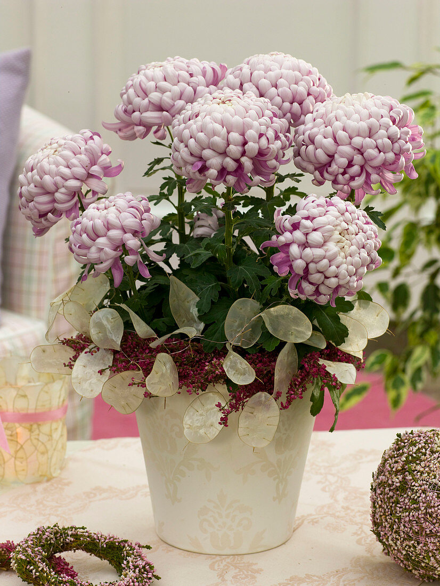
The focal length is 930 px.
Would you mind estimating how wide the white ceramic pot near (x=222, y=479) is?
Somewhere near 17 centimetres.
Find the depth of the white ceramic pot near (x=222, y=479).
Maybe 91 centimetres.
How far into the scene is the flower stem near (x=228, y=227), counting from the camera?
Its depth is about 86 centimetres.
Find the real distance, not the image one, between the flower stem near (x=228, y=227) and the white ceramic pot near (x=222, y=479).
Around 25 centimetres.
